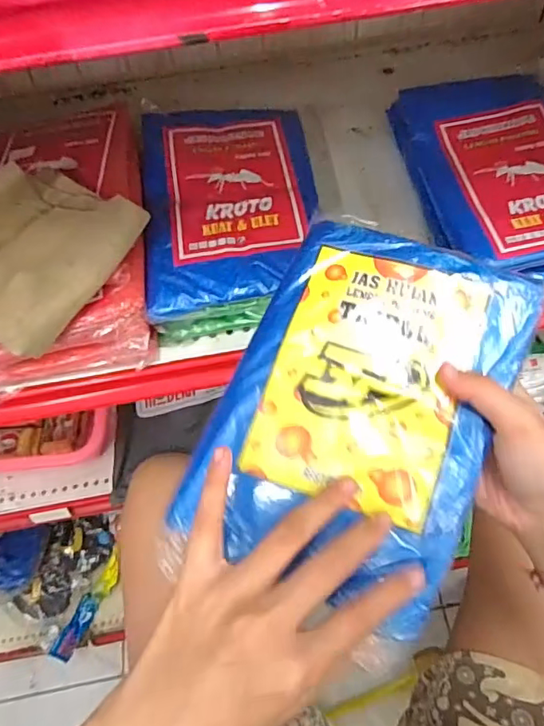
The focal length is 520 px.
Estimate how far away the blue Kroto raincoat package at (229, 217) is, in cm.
39.3
